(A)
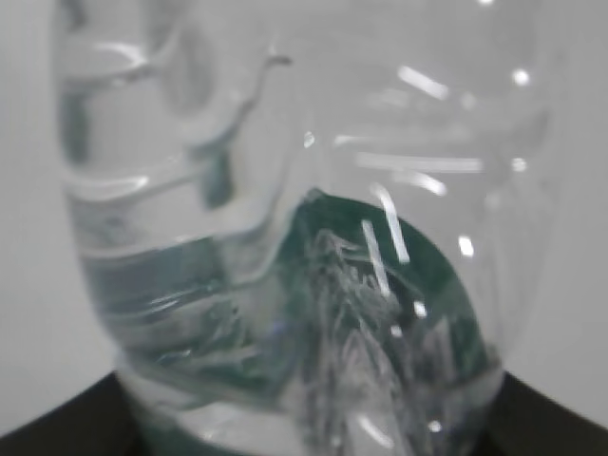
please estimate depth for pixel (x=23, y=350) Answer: 9.8 inches.
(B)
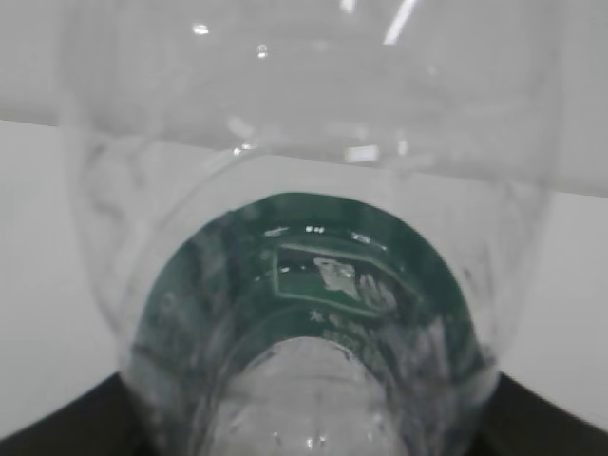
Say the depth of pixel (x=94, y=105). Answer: 16.4 inches.
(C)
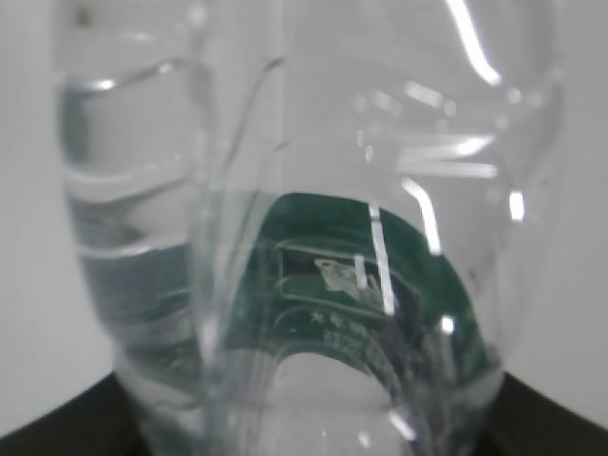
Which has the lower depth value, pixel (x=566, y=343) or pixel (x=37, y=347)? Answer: Pixel (x=566, y=343).
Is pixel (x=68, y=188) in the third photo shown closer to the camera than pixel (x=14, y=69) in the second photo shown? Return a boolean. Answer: True
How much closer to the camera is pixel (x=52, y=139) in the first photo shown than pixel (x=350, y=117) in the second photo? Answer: 3.6 inches.
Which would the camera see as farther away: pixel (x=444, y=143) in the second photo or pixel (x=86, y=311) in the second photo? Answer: Pixel (x=444, y=143) in the second photo.
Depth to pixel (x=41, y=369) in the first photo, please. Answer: 10.2 inches.
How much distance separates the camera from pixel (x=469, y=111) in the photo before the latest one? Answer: 15.1 inches.
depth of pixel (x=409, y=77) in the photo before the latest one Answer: 14.9 inches.
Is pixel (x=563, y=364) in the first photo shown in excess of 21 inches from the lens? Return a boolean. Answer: False
